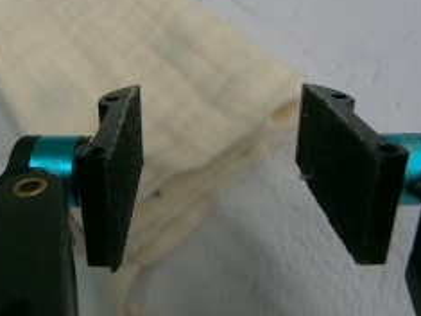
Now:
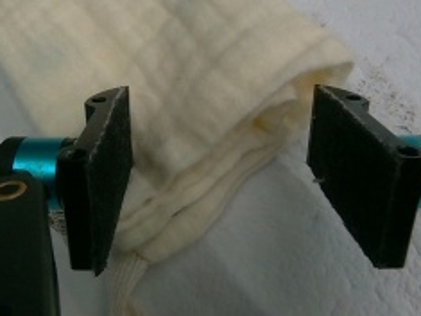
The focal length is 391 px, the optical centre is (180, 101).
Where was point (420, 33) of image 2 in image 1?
[320, 51]
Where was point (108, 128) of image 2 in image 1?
on the gripper
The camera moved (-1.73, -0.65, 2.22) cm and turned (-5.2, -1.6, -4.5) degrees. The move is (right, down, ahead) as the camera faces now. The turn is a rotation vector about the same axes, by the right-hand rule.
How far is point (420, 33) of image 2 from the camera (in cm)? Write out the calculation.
In image 1: (320, 51)
Lens distortion: small
With the camera's turn undone = (320, 51) rotated by (5.2, 1.6, 4.5) degrees = (340, 26)
Parallax in x = 340 − 420 = -80 px
Pixels from centre = 340 − 180 = 160 px
Depth = (focal length × move right − pixels from centre × move ahead) / parallax = (391 × (-1.73) − 160 × 2.22) / (-80) = (-676.43 − 355.2) / (-80) = -1031.63 / (-80) = 12.9 cm
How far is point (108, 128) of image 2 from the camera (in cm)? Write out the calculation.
In image 1: it moves with the camera, so can't triangulate
Depth ≈ 7.9 cm
